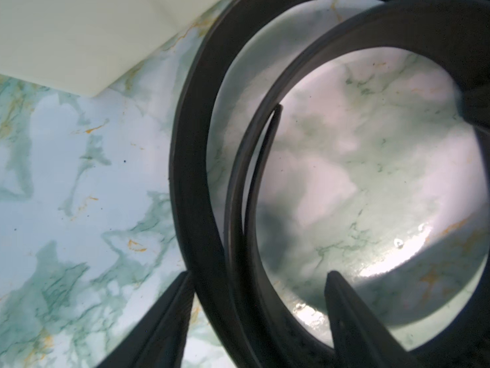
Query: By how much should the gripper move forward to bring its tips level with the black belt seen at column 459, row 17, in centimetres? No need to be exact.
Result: around 4 centimetres
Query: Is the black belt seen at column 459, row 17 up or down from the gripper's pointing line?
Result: up
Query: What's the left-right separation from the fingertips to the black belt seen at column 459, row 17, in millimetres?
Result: 83 millimetres right
